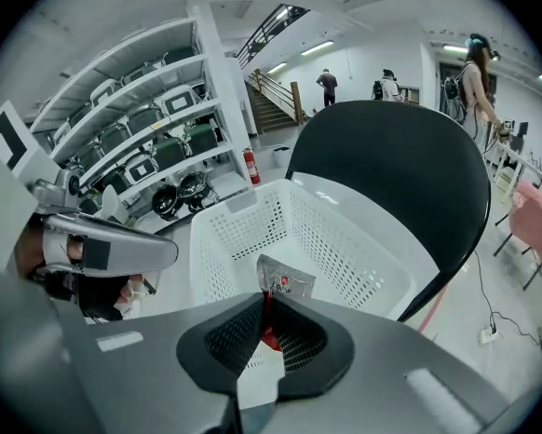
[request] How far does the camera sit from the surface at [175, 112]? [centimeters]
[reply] 91.8 centimeters
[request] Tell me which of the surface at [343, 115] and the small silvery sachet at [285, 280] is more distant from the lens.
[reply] The surface at [343, 115]
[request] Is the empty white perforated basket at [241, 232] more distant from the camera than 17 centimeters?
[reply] Yes
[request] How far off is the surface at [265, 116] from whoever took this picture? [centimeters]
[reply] 366.9 centimeters
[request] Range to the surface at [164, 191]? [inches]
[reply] 52.2 inches
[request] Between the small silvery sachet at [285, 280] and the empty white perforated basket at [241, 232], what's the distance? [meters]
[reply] 0.292 meters
